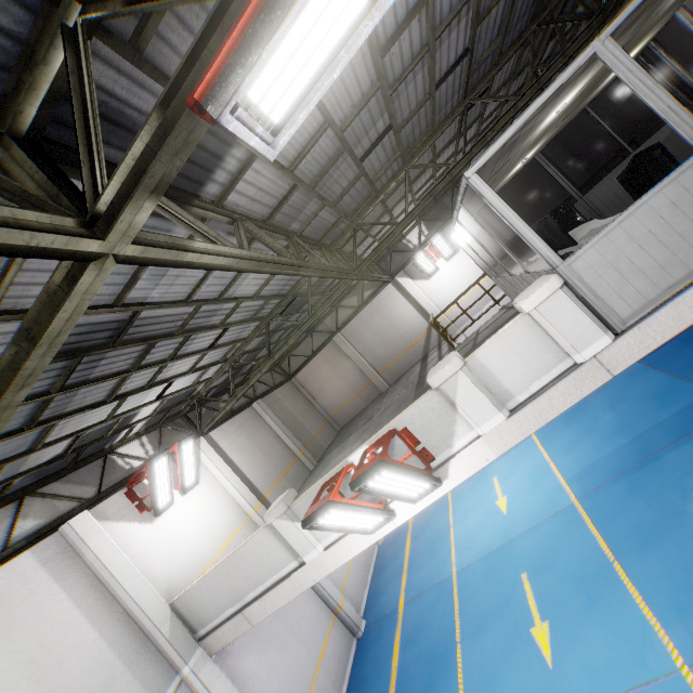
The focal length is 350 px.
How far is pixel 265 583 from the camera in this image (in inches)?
273

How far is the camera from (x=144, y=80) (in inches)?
111

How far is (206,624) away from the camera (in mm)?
7535

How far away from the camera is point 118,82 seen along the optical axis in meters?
2.71

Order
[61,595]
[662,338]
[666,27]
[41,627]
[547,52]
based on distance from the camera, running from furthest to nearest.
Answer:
1. [666,27]
2. [547,52]
3. [61,595]
4. [41,627]
5. [662,338]

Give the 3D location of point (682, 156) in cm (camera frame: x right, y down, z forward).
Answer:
(851, -481, 877)

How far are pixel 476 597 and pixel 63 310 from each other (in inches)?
408

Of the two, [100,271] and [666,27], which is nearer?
[100,271]

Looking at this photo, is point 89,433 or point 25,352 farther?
point 89,433

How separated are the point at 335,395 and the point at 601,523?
12660 mm

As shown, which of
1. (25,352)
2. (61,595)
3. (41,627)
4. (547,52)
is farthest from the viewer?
(547,52)

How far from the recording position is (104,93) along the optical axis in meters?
2.69

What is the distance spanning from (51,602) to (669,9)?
15674 millimetres

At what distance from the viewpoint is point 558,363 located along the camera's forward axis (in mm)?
4930

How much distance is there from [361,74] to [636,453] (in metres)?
10.1

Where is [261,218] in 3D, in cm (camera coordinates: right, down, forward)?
(-144, -217, 585)

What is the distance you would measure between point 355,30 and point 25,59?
2112 mm

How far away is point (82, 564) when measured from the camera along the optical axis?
7.23 m

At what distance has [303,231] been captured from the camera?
7371 mm

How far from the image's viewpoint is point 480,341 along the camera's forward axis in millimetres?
10555

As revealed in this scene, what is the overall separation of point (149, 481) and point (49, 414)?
3640 millimetres

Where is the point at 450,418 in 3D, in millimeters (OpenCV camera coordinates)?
(1623, 1119, 5383)
